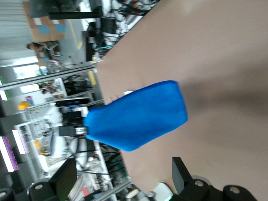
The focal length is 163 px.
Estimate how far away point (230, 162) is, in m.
0.572
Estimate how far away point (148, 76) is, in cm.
86.1
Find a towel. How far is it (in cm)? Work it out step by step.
Position in the image: (138, 114)
Edges: (125, 95), (146, 143)
Apparent size = √((146 - 125)² + (143 - 95)²) = 52 px
Real size ≈ 14.4 cm
Distance from the camera = focal length · real size / apparent size = 163 · 14.4 / 52 = 45.1 cm
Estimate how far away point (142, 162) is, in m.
1.249
